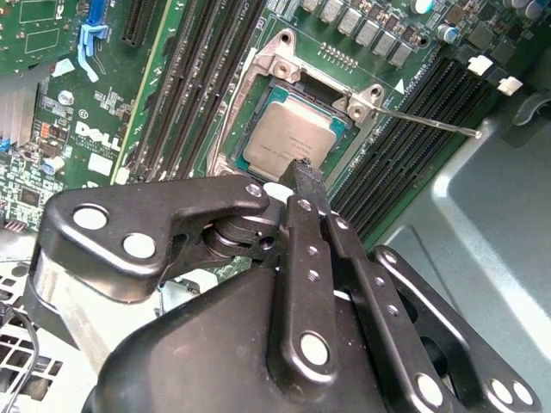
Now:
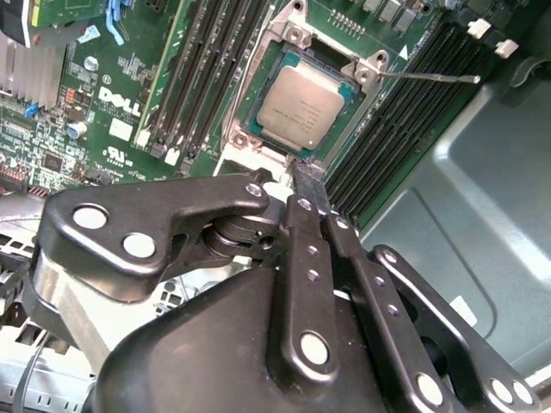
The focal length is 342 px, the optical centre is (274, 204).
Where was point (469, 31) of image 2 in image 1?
[469, 67]
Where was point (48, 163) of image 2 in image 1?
[25, 198]
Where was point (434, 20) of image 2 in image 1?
[432, 53]
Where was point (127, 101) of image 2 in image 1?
[106, 135]
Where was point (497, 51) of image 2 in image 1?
[499, 88]
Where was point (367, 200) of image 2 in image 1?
[361, 235]
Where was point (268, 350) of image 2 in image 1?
on the gripper
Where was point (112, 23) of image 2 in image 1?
[85, 59]
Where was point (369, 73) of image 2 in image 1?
[363, 109]
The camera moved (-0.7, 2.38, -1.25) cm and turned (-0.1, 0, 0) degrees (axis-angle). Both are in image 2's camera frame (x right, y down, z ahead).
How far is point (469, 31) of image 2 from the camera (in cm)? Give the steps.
Match in image 1: (469, 67)
Lens distortion: small
Corrected for the turn = (469, 67) rotated by (0.1, 0, 0) degrees = (469, 66)
Disparity in y = 66 − 31 = 35 px
Pixels from centre = 66 − 204 = -138 px
Depth = (focal length × move down − pixels from centre × move ahead) / disparity = (342 × 2.38 − (-138) × (-1.25)) / 35 = (813.96 − 172.5) / 35 = 641.46 / 35 = 18.3 cm
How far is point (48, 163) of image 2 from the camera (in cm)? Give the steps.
Match in image 1: (25, 198)
Lens distortion: small
Corrected for the turn = (25, 198) rotated by (0.1, 0, 0) degrees = (25, 197)
Disparity in y = 197 − 163 = 34 px
Pixels from centre = 197 − 204 = -7 px
Depth = (focal length × move down − pixels from centre × move ahead) / disparity = (342 × 2.38 − (-7) × (-1.25)) / 34 = (813.96 − 8.75) / 34 = 805.21 / 34 = 23.7 cm
